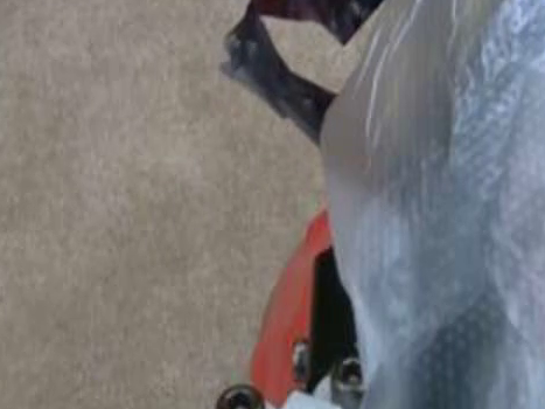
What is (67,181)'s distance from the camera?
0.57 meters

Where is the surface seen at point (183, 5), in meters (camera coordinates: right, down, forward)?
(-0.106, -0.183, 0.730)

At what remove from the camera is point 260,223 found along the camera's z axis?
0.58 m

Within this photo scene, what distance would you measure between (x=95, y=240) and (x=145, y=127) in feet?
0.38

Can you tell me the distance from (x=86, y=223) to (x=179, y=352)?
0.433 feet

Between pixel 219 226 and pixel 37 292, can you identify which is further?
pixel 219 226

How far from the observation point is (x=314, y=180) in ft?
2.04

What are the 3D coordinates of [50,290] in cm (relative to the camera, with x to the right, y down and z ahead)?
(-18.8, 5.6, 51.4)

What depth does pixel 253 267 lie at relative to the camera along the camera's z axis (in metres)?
0.56

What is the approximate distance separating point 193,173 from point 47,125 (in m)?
0.15

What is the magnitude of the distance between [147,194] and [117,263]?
0.220 ft

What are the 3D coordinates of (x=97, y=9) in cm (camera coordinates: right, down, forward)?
(-20.0, -16.9, 70.0)

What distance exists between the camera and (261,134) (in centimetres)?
64.4

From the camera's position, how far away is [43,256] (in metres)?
0.53

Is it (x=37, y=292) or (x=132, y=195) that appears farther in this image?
(x=132, y=195)

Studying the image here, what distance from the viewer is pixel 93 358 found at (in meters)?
0.49

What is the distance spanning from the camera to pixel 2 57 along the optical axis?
0.64m

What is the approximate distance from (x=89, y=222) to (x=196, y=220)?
0.10 metres

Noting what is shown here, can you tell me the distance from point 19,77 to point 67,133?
7.7 centimetres

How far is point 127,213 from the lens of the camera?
22.26 inches
